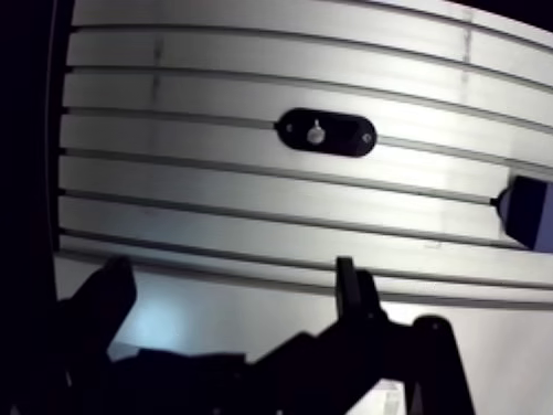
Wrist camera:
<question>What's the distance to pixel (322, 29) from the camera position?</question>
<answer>~42.7 centimeters</answer>
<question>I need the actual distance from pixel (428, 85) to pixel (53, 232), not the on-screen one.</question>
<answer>~48.5 centimeters</answer>
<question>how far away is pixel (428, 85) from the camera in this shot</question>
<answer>~43.2 centimeters</answer>
